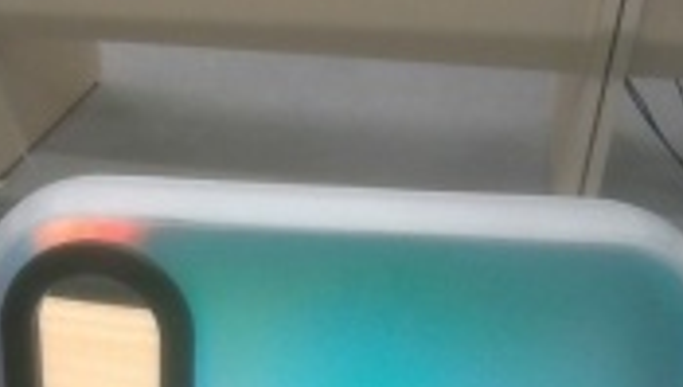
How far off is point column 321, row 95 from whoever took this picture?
approximately 2.15 m
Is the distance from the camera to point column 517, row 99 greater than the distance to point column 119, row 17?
yes
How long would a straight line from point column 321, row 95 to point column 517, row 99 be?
approximately 0.47 m
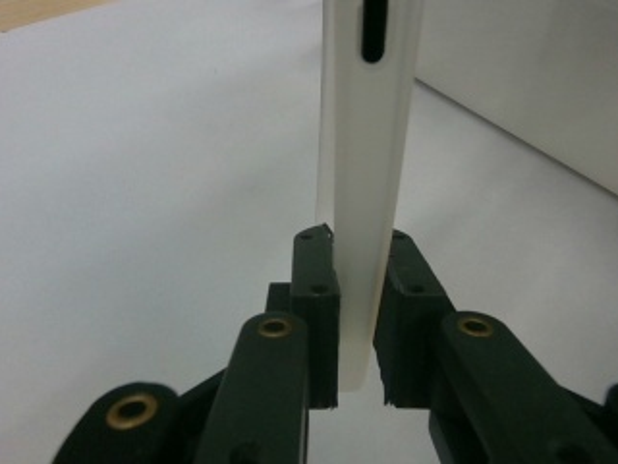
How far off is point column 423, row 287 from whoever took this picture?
approximately 0.08 m
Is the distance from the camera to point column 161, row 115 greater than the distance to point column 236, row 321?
yes
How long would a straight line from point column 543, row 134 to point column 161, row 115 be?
approximately 0.24 m
